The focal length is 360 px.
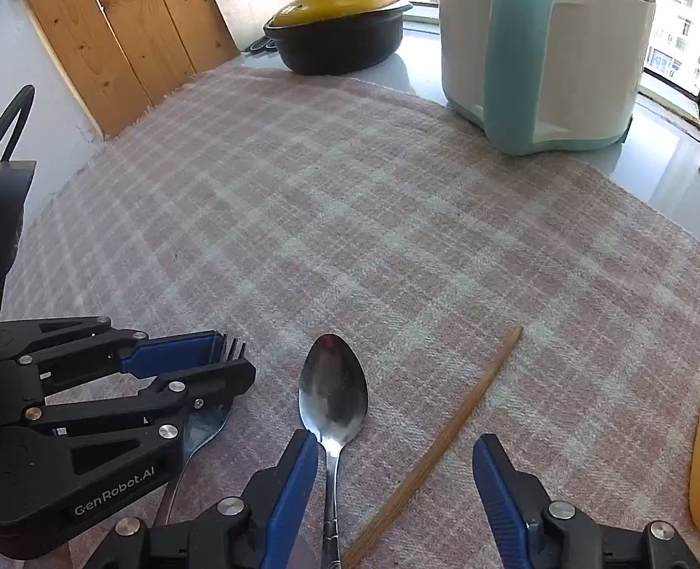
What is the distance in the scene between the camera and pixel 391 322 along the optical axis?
0.181 m

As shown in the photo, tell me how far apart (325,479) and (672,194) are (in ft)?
1.042

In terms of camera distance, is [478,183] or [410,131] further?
[410,131]

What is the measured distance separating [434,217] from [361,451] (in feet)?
0.462

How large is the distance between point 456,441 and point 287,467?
0.289ft

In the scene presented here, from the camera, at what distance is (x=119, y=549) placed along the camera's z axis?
4.9cm

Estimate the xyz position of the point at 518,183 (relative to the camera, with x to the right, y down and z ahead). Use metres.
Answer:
(0.110, -0.072, 0.220)

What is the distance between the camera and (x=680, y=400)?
121mm

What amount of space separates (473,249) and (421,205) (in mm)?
47

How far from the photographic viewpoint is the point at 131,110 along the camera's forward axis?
0.475 meters

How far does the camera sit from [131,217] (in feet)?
0.994

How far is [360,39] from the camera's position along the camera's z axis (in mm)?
331

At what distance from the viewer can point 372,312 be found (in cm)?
18.7

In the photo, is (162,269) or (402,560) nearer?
(402,560)

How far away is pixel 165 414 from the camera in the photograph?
0.118m

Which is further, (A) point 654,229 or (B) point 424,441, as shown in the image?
(A) point 654,229

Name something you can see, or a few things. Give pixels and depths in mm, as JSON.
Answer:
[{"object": "spoon", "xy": [333, 406], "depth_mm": 156}, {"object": "chopstick", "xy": [448, 439], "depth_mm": 140}]

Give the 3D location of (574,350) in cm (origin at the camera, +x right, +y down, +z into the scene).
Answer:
(10.9, 2.9, 15.1)
